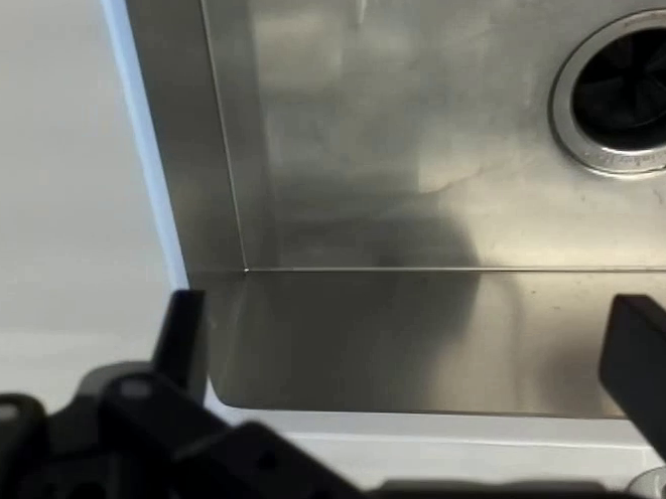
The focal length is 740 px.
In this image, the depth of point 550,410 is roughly 47.9 centimeters.
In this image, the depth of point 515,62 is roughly 49.2 centimeters.
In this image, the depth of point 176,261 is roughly 39.3 centimeters.
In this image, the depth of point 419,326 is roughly 54.9 centimeters.
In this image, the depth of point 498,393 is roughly 49.6 centimeters.
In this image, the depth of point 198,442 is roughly 9.5 centimeters.
